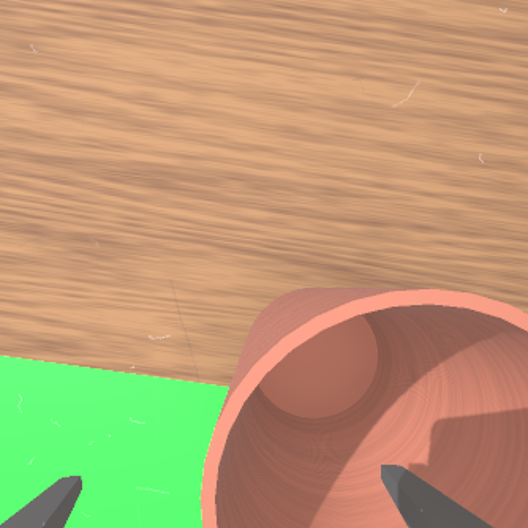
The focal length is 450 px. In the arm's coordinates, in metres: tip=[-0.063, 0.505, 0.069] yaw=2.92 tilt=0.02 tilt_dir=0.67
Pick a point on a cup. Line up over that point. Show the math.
Cup: at (418, 411)
Going straight down, the gripper lands at: (231, 447)
Gap right in the image ≈ 0.068 m
Gap up in the image ≈ -0.002 m
Image right, in the arm's axes = (cos(yaw), sin(yaw)) = (cos(2.92), sin(2.92)) = (-0.976, 0.220)
Image up, in the arm's axes = (-sin(yaw), cos(yaw)) = (-0.220, -0.976)
Move = gap right × image right + gap up × image up = 0.068 × (-0.976, 0.220) + (-0.002) × (-0.220, -0.976) = (-0.066, 0.017) m
Goal = tip + move = (-0.063, 0.505) + (-0.066, 0.017) = (-0.129, 0.522) m
Length of the move = √((-0.066)² + 0.017²) = 0.068 m
Lined up to begin with (within 0.02 m)? 0.068 ≥ 0.02, so no
